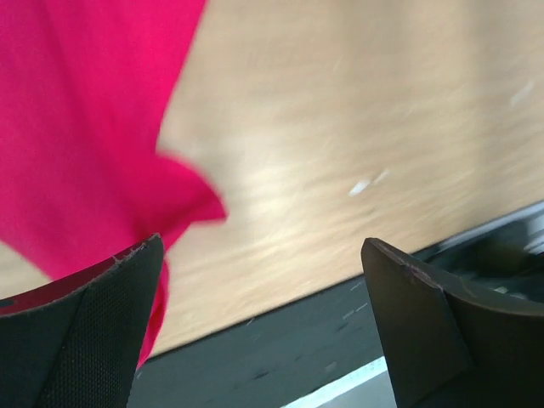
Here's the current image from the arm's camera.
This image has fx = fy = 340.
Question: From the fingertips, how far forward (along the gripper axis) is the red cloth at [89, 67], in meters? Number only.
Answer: 0.158

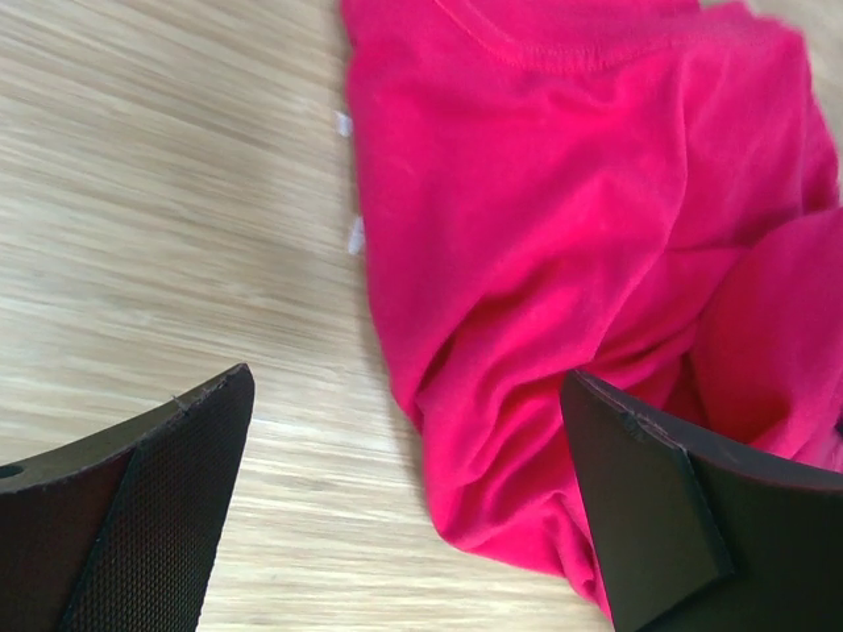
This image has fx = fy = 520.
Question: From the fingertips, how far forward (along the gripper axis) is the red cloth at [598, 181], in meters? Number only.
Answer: 0.085

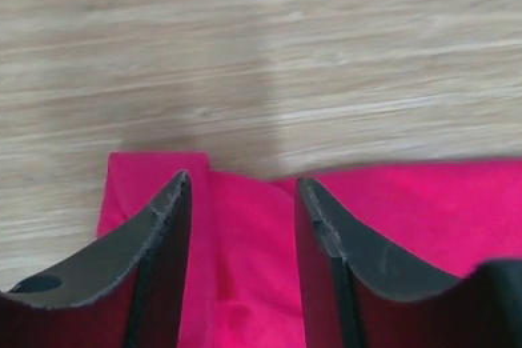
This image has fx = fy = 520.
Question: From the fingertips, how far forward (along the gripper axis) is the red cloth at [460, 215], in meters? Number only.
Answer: 0.031

